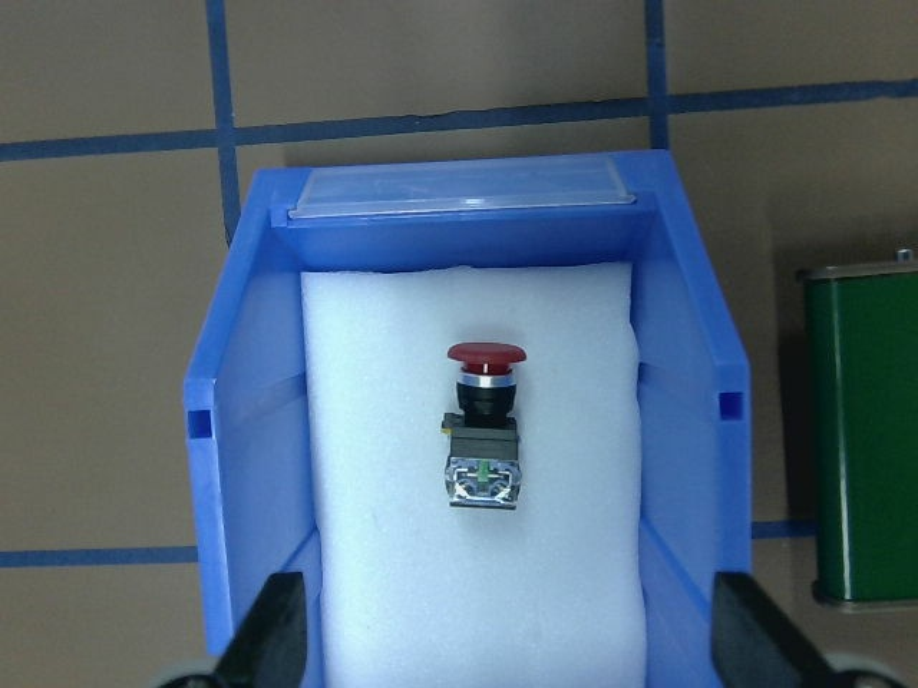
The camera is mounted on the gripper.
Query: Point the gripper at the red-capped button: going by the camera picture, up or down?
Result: Up.
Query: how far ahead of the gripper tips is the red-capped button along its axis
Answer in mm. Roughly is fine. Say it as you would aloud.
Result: One hundred fifty-four millimetres.
